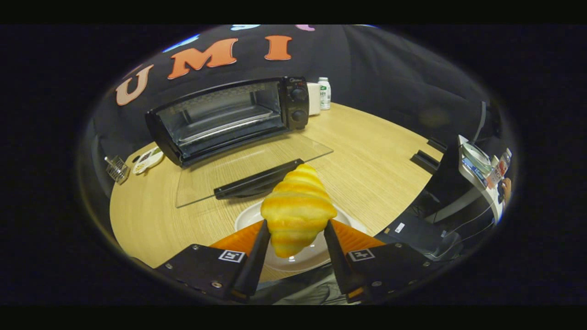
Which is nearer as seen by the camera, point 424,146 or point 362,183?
point 362,183

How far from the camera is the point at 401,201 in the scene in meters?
0.200

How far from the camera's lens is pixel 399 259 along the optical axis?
0.054 meters

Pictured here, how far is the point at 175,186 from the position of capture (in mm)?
251

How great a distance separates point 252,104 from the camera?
1.530 ft

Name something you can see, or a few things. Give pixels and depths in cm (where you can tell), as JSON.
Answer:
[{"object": "wooden table", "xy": [376, 160], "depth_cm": 29.2}, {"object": "croissant", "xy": [297, 208], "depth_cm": 11.5}, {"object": "toaster oven", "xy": [229, 117]}, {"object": "small bottle", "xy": [325, 92], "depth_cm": 52.0}, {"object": "white plate", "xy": [300, 261], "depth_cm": 14.3}]

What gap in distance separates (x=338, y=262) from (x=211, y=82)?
102.8 centimetres

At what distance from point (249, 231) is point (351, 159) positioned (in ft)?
0.838

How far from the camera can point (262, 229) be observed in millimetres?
113

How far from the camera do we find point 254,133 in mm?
349

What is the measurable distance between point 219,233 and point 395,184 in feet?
0.992

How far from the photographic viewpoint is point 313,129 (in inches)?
16.74

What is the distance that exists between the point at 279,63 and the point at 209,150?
83.7cm

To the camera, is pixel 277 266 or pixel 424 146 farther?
pixel 424 146

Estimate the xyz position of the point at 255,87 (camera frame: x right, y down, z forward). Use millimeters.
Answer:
(-96, -223, 287)

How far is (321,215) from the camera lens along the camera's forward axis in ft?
0.386

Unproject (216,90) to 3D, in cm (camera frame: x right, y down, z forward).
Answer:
(-16.0, -18.2, 22.4)

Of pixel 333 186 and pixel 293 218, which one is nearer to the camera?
pixel 293 218
